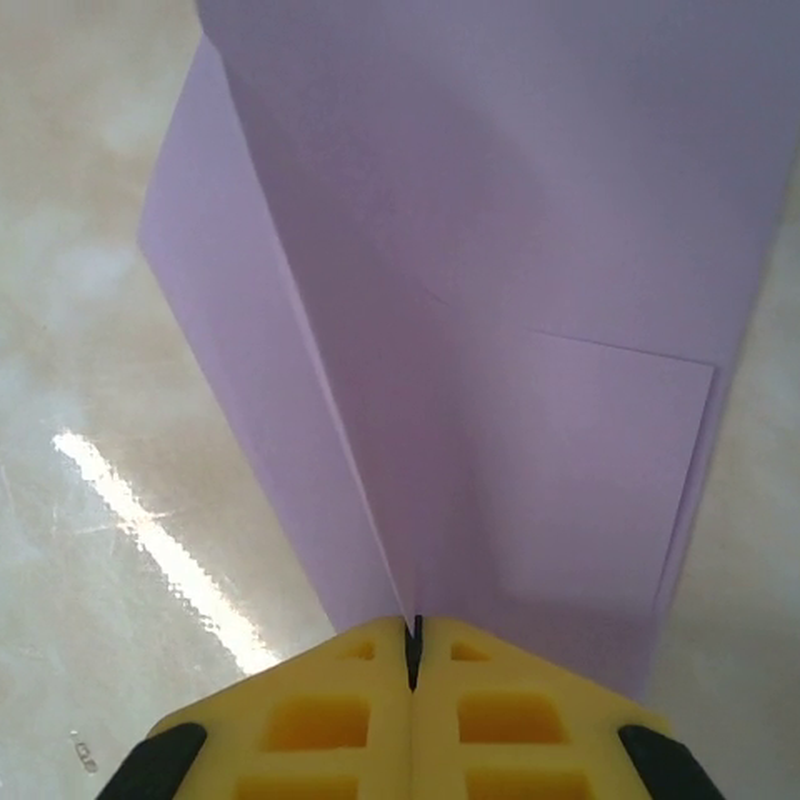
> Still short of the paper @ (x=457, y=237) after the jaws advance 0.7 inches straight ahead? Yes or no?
Yes.
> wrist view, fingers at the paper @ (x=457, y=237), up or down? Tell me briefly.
Up from the camera's view.
